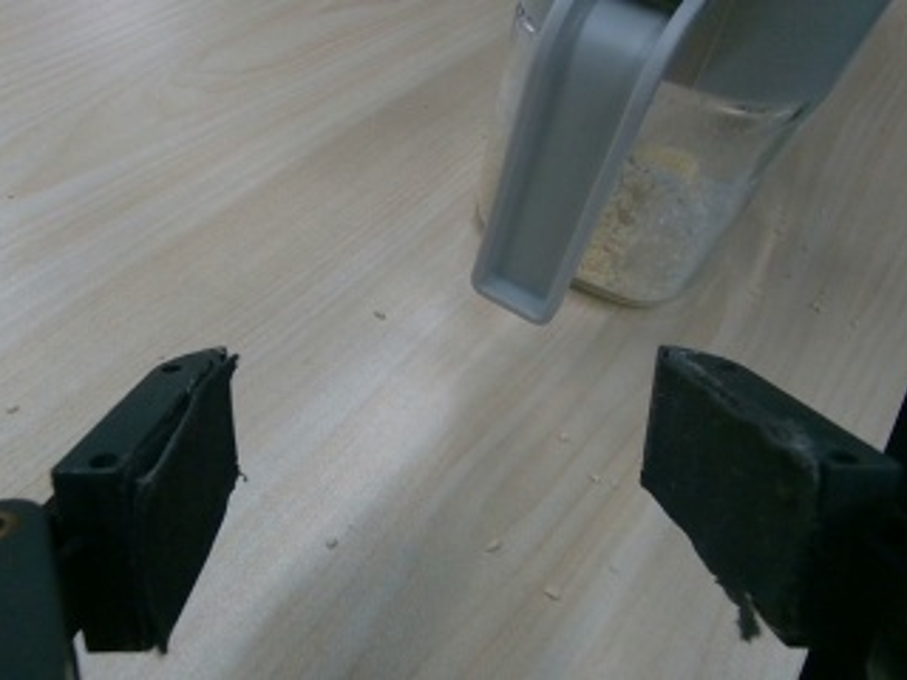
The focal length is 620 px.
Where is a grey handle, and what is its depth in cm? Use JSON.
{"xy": [607, 38], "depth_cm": 10.8}
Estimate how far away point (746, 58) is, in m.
0.119
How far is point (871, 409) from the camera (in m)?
0.165
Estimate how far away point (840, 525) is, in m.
0.064
